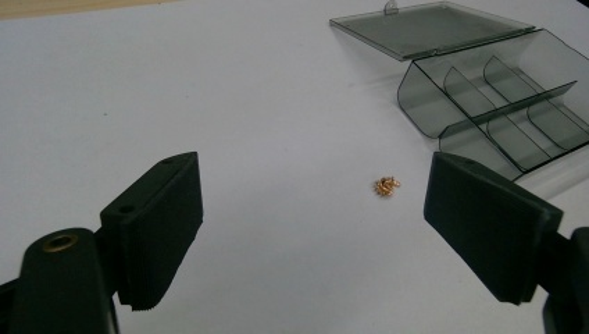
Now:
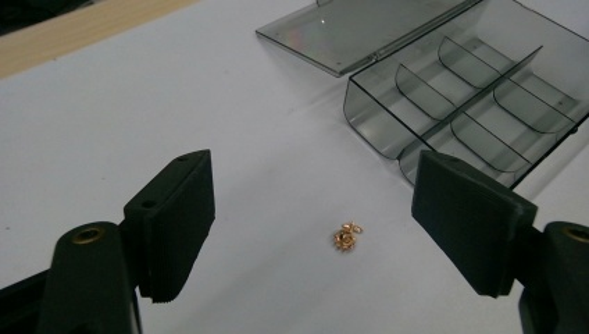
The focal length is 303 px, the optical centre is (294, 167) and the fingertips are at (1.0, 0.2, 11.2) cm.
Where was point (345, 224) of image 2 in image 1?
[386, 177]
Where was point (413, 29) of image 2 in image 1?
[469, 41]
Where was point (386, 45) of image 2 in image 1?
[444, 46]
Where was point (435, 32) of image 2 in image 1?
[487, 48]
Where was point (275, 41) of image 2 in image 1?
[347, 28]
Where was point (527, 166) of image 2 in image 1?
[551, 171]
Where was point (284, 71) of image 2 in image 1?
[348, 55]
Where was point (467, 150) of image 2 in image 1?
[496, 149]
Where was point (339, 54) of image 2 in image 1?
[402, 47]
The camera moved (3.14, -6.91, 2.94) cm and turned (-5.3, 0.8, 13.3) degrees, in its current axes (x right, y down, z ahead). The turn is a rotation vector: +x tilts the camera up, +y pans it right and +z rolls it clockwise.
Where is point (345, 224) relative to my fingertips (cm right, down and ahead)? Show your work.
In image 1: (386, 177)
Lens distortion: small
With the camera's turn undone = (386, 177) rotated by (5.3, -0.8, -13.3) degrees = (378, 128)
Shift in y = 128 − 224 = -96 px
Pixels from centre = 128 − 167 = -39 px
Depth = (focal length × move down − pixels from centre × move ahead) / shift = (303 × (-6.91) − (-39) × 2.94) / (-96) = (-2093.73 − (-114.66)) / (-96) = -1979.07 / (-96) = 20.6 cm
Right of the camera = (x − centre x) × depth / focal length = (345 − 294) × 20.6 / 303 = 3.5 cm
Down from the camera = (y − centre y) × depth / focal length = (224 − 167) × 20.6 / 303 = 3.9 cm
Offset = (right, down, depth) − fingertips = (3.5, 3.9, 20.6) − (1.0, 0.2, 11.2) = (2.5, 3.7, 9.4) cm
Would closing now pinch that exact spot? no
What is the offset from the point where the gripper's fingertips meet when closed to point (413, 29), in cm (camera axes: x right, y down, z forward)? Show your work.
In image 1: (469, 41)
Lens distortion: small
With the camera's turn undone = (469, 41) rotated by (5.3, -0.8, -13.3) degrees = (434, -31)
Shift in y = -31 − 29 = -60 px
Pixels from centre = -31 − 167 = -198 px
Depth = (focal length × move down − pixels from centre × move ahead) / shift = (303 × (-6.91) − (-198) × 2.94) / (-60) = (-2093.73 − (-582.12)) / (-60) = -1511.61 / (-60) = 25.2 cm
Right of the camera = (x − centre x) × depth / focal length = (413 − 294) × 25.2 / 303 = 9.9 cm
Down from the camera = (y − centre y) × depth / focal length = (29 − 167) × 25.2 / 303 = -11.5 cm
Offset = (right, down, depth) − fingertips = (9.9, -11.5, 25.2) − (1.0, 0.2, 11.2) = (8.9, -11.7, 14.0) cm
Would closing now pinch that exact spot? no
